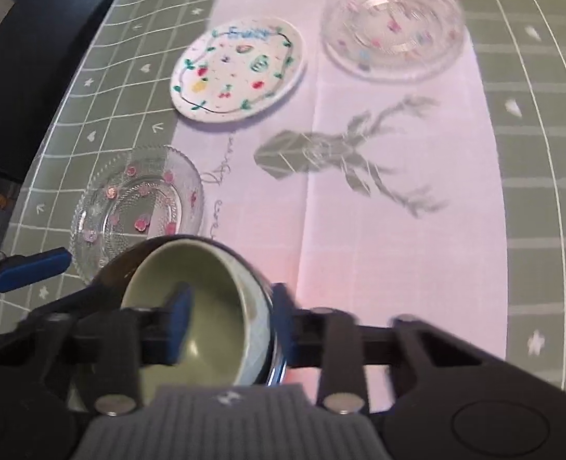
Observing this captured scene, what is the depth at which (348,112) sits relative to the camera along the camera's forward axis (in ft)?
1.067

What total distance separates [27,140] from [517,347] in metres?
0.587

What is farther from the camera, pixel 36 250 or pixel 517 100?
pixel 36 250

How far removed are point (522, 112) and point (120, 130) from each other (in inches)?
16.15

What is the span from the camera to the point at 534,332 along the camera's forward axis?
0.739 ft

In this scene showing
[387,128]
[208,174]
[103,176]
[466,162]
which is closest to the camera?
[466,162]

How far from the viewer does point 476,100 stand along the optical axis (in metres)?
0.294

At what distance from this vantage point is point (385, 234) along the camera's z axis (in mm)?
281

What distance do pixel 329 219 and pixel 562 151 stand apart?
0.685ft

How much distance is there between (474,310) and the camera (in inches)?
9.62

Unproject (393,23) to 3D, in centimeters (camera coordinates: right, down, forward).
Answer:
(11.9, -20.6, 34.6)

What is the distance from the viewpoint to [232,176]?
0.335 m

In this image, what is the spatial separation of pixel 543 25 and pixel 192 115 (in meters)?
0.384

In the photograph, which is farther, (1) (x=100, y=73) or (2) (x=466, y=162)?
(1) (x=100, y=73)

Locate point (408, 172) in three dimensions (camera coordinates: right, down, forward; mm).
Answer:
(99, -43, 292)

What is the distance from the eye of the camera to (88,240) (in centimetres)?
35.3

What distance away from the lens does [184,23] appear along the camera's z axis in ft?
1.454

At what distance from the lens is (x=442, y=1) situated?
1.112 ft

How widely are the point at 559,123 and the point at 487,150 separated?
3.20 inches

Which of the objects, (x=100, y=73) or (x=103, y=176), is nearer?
(x=103, y=176)

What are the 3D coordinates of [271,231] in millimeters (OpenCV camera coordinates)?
(-9, 1, 308)

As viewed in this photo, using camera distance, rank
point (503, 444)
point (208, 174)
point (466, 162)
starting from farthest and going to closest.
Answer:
point (208, 174)
point (466, 162)
point (503, 444)

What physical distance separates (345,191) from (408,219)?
0.055 meters
